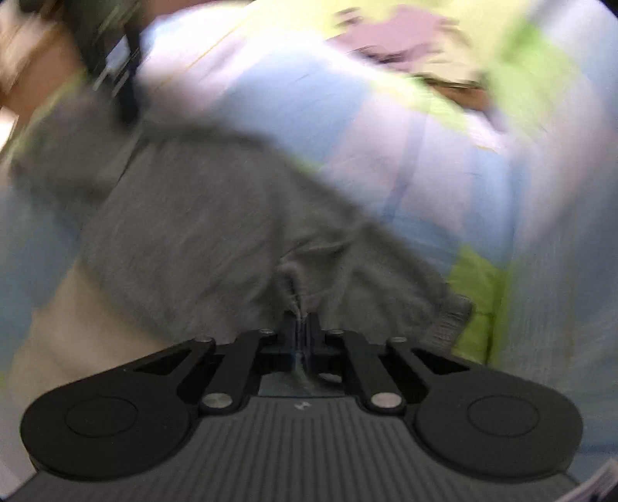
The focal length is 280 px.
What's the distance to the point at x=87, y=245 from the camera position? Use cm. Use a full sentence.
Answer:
In camera coordinates, the point at x=87, y=245 has a depth of 17.0 cm.
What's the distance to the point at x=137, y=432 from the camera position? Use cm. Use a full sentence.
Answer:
In camera coordinates, the point at x=137, y=432 has a depth of 4.3 cm.
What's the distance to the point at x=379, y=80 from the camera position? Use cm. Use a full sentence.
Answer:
In camera coordinates, the point at x=379, y=80 has a depth of 28.5 cm.
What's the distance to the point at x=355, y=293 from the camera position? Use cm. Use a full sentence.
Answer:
In camera coordinates, the point at x=355, y=293 has a depth of 19.3 cm.
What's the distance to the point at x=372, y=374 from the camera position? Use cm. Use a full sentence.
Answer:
In camera coordinates, the point at x=372, y=374 has a depth of 6.6 cm.
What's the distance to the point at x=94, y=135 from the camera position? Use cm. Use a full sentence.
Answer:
In camera coordinates, the point at x=94, y=135 has a depth of 19.5 cm.
